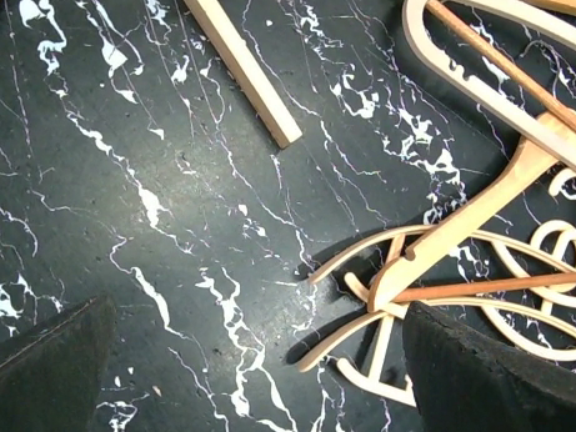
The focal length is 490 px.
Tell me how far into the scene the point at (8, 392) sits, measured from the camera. The depth is 85 millimetres.
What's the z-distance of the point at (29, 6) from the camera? It's about 335 millimetres away.
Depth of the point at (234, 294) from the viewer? Somewhere near 366 millimetres.
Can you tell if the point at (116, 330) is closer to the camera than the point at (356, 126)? Yes
